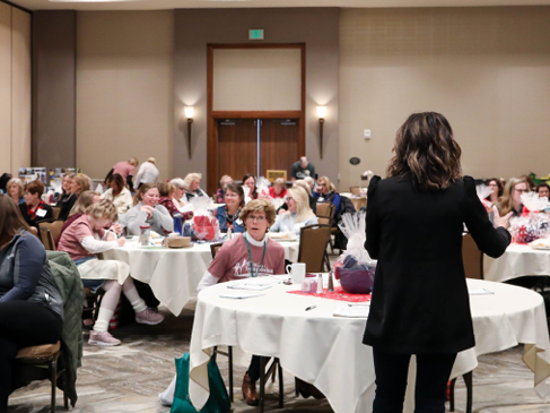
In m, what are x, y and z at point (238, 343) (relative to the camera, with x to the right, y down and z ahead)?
(-0.16, 0.61, 3.30)

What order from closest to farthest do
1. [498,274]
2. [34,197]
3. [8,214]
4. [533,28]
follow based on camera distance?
[8,214] < [498,274] < [34,197] < [533,28]

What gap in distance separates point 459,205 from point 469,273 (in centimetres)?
334

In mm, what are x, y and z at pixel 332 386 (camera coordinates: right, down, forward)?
(236, 736, 3046)

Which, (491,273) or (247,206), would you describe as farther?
(491,273)

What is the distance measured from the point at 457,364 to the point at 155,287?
3.32 metres

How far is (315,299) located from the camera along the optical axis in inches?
140

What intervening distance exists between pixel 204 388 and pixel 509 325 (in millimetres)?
1451

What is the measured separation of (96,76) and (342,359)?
47.3 feet

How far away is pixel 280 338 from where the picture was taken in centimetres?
319

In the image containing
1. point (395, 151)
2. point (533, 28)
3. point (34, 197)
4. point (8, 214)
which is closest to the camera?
point (395, 151)

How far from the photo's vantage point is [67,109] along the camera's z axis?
1630cm

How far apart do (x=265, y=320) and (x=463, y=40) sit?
1368 cm

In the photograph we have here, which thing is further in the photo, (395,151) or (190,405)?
(190,405)

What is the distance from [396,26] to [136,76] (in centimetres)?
573

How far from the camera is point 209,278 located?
450 cm

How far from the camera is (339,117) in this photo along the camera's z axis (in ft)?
52.6

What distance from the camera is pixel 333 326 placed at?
10.0ft

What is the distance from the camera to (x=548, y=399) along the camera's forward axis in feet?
14.4

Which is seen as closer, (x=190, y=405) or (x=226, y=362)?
(x=190, y=405)

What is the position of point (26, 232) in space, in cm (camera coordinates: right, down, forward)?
(-129, 14, 390)

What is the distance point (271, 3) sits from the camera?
15334 mm

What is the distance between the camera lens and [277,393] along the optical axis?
452 cm
